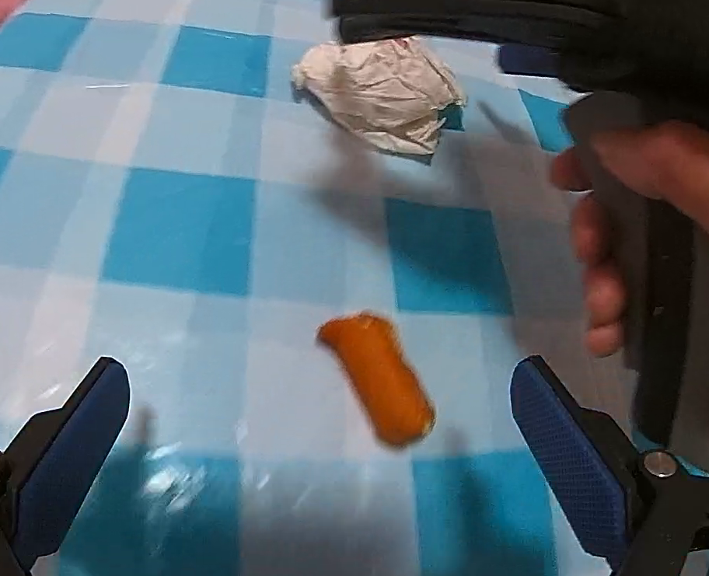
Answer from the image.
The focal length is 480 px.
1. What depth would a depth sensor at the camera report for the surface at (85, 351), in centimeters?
13.8
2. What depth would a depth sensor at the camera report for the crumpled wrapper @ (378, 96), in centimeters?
21.2
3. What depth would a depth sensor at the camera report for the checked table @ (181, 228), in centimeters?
17.2
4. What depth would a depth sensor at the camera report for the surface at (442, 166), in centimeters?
23.2
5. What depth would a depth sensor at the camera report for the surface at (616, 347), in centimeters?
13.2
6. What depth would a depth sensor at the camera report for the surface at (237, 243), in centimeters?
17.7
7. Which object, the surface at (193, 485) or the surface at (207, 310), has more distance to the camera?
surface at (207, 310)
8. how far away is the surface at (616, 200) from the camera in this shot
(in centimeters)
12.3
